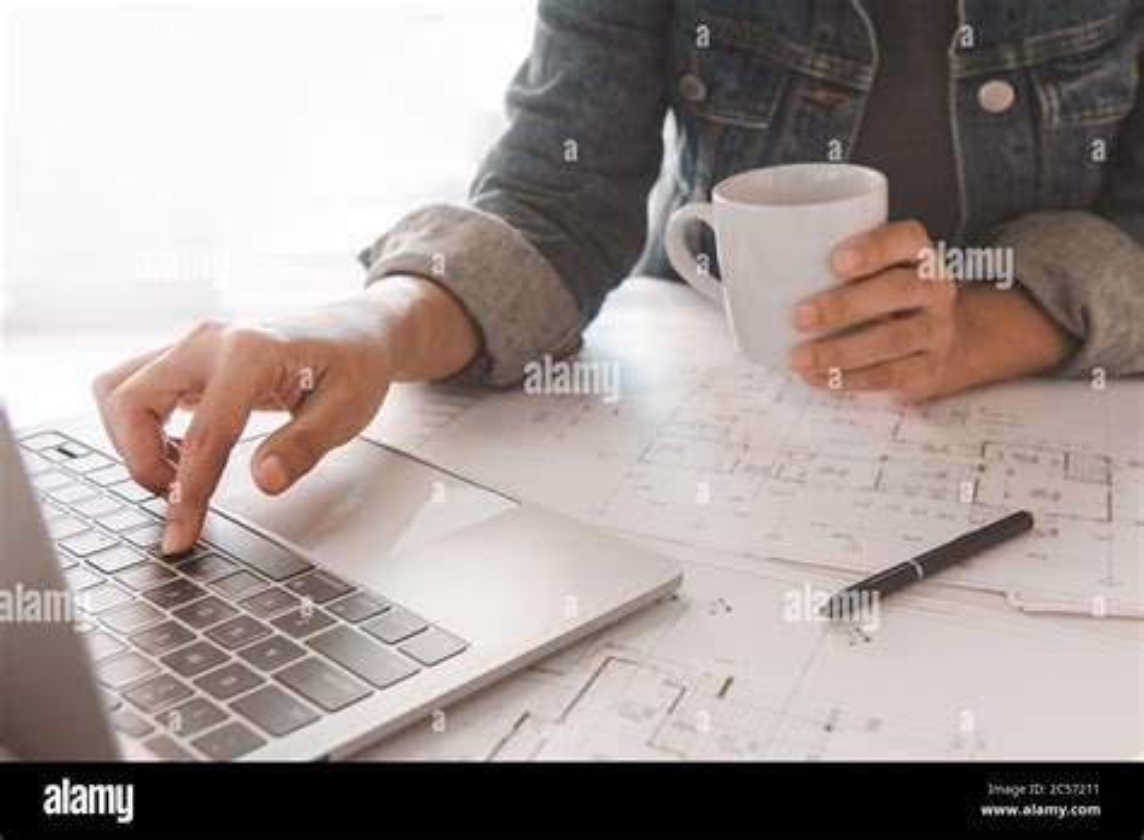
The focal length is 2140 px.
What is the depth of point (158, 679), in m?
0.943
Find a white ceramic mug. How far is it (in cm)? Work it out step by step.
Position in the image: (775, 245)
Edges: (715, 302), (865, 167)
Size in pixels = sqrt((865 - 715)^2 + (302 - 167)^2) = 202 px
Actual size: about 11.0 cm
Depth = focal length * actual size / size in pixels = 2140 * 11.0 / 202 = 116.5 cm
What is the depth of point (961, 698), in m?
0.951
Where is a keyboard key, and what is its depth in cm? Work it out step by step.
Position in the image: (254, 549)
Edges: (206, 525), (307, 570)
Size in pixels = sqrt((307 - 206)^2 + (570 - 525)^2) = 111 px
Actual size: about 5.5 cm
Depth = focal length * actual size / size in pixels = 2140 * 5.5 / 111 = 106.0 cm
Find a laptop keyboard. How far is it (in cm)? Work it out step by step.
Position in the image: (213, 616)
Edges: (25, 462), (372, 693)
Size in pixels = sqrt((372 - 25)^2 + (693 - 462)^2) = 417 px
Actual size: about 19.2 cm
Depth = focal length * actual size / size in pixels = 2140 * 19.2 / 417 = 98.5 cm
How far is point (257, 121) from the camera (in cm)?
165.1
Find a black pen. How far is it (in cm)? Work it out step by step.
Position in the image: (927, 563)
Edges: (819, 611), (1031, 517)
Size in pixels = sqrt((1031 - 819)^2 + (611 - 517)^2) = 232 px
Actual size: about 11.4 cm
Depth = focal length * actual size / size in pixels = 2140 * 11.4 / 232 = 105.2 cm
